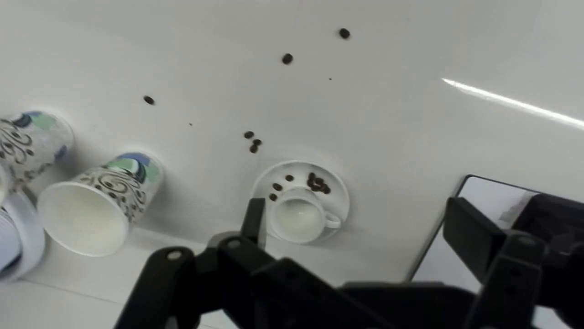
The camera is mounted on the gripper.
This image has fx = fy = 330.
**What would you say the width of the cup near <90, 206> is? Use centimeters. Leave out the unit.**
8

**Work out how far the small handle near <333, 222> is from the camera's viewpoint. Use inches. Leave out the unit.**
17

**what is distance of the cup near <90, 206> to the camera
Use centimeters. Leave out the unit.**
35

